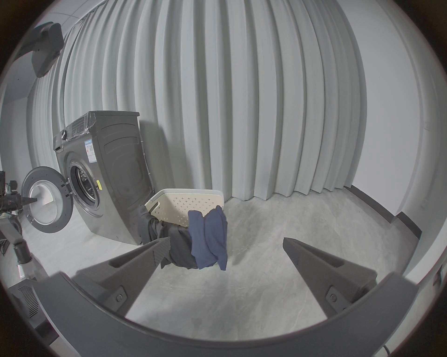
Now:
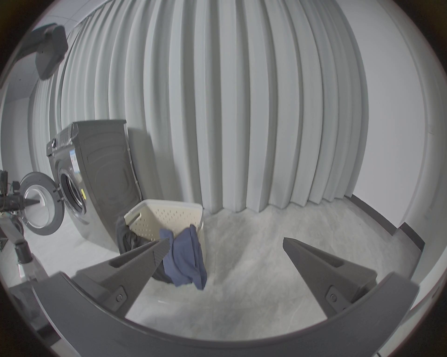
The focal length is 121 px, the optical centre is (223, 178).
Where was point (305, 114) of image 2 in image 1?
[308, 109]
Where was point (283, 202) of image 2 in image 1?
[288, 191]
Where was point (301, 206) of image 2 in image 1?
[304, 195]
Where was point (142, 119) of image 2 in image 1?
[154, 112]
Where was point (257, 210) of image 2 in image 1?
[264, 198]
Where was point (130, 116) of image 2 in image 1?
[141, 109]
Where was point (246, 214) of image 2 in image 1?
[255, 202]
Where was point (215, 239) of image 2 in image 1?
[229, 225]
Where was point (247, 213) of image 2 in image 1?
[255, 201]
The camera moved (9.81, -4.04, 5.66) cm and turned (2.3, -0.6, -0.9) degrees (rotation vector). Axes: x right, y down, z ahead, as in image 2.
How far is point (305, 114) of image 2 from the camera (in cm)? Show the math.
Same point in image 1: (308, 109)
Lens distortion: too large to triangulate
Depth by eye ≈ 79.0 cm
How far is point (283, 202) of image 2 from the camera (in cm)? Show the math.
Same point in image 1: (288, 191)
Lens distortion: too large to triangulate
Depth by eye ≈ 103.2 cm
